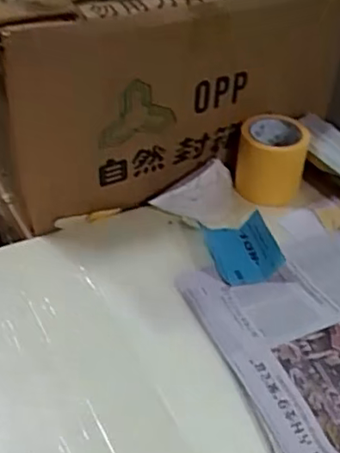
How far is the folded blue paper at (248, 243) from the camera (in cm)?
83.3
